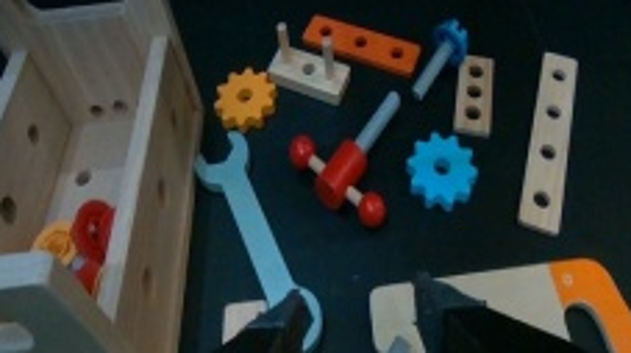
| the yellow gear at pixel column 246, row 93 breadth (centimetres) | 5.5 |
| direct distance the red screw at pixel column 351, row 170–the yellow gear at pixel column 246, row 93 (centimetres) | 12.9 |
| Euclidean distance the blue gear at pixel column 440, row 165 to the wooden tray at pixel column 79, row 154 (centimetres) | 29.7 |
